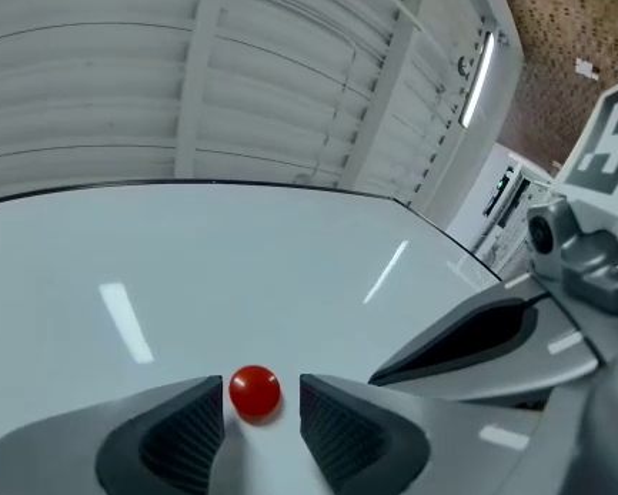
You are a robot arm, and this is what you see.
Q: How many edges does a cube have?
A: 12 edges
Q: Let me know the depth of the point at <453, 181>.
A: Roughly 3043 mm from the viewpoint.
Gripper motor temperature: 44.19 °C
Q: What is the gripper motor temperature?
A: 44.19 °C
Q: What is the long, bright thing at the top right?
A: It is a lit tube light.
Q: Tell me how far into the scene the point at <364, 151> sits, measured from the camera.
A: Close to 1953 mm.
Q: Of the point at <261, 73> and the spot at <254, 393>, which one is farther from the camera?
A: The point at <261, 73> sits farther back.
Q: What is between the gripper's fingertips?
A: A small, round red object
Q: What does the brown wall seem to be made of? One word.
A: Brick
